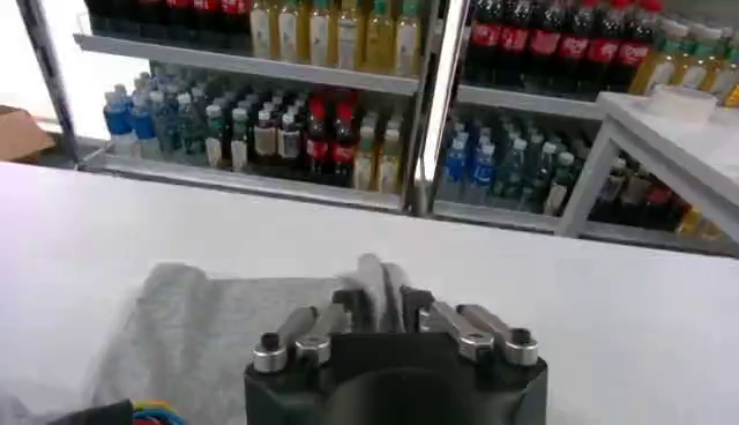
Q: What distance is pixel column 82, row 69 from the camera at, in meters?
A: approximately 1.69 m
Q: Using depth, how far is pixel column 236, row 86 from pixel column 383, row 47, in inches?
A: approximately 17 in
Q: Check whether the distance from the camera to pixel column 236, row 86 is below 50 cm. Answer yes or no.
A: no
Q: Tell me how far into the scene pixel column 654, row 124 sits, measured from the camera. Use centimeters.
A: approximately 58 cm
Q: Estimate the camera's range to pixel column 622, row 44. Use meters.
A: approximately 0.78 m
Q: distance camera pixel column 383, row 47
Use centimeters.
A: approximately 86 cm
